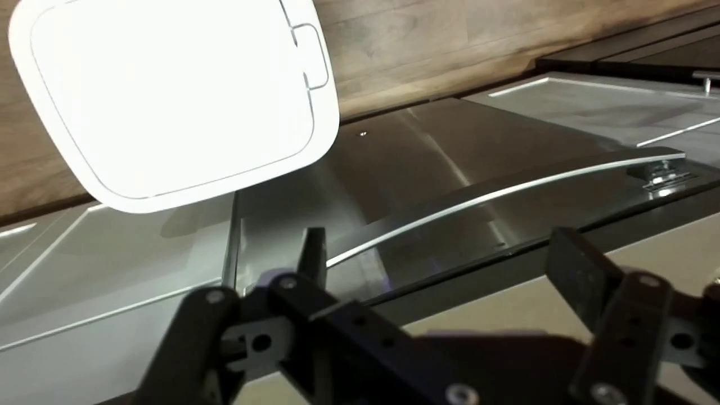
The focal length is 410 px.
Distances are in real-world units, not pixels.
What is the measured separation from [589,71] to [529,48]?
0.240 m

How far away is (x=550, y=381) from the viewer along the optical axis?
0.083m

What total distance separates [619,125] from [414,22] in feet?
2.075

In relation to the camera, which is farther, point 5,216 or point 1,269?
point 5,216

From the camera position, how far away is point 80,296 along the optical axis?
0.611 metres

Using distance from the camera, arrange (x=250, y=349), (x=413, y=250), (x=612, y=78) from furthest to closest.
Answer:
(x=612, y=78)
(x=413, y=250)
(x=250, y=349)

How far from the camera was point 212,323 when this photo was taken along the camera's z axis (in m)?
0.096

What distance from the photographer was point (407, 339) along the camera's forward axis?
86 millimetres

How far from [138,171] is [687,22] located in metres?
1.439

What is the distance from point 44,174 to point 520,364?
128.4cm

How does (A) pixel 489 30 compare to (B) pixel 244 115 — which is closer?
(B) pixel 244 115

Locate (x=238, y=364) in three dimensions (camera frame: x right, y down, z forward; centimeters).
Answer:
(-3.3, 4.3, 11.1)

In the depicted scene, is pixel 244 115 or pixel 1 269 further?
pixel 1 269

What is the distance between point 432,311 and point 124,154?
18.53 inches

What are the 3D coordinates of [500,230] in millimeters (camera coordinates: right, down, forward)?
(162, 31, 486)

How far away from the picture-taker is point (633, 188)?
1.649ft

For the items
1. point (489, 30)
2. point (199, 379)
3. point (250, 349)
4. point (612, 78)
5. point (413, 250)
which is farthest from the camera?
point (489, 30)

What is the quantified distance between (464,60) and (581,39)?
15.40 inches

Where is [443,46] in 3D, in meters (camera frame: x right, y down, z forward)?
(0.232, -0.452, 1.180)

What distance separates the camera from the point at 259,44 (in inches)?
22.32

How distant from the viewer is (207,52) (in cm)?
55.5

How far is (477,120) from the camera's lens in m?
0.893

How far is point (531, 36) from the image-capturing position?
1.233 meters
